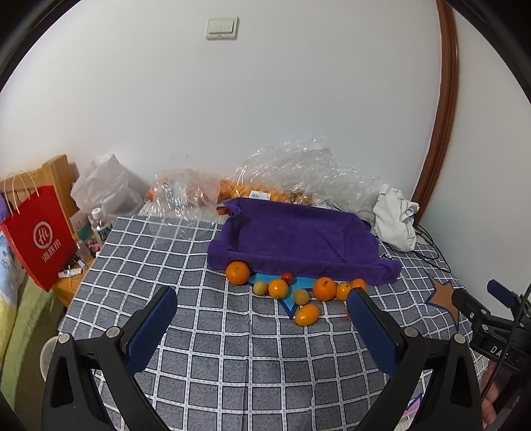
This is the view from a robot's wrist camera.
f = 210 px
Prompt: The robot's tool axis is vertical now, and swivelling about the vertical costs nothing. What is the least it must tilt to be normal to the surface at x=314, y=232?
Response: 2 degrees.

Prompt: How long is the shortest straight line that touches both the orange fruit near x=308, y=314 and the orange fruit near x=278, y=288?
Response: 3.5 centimetres.

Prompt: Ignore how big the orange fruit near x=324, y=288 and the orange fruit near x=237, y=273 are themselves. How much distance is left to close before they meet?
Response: 11.0 centimetres.

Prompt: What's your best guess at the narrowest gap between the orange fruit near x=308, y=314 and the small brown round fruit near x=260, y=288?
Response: 6.1 centimetres.

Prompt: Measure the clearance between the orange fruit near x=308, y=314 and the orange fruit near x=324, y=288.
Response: 3.0 centimetres.

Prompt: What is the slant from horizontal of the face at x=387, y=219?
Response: 63 degrees.

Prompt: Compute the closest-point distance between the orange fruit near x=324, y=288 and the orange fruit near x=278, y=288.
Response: 4.4 centimetres.

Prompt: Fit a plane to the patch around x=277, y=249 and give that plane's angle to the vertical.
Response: 90 degrees.

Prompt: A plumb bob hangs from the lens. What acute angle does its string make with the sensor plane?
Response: 33 degrees.

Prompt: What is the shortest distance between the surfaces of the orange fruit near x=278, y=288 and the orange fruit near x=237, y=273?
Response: 3.8 centimetres.

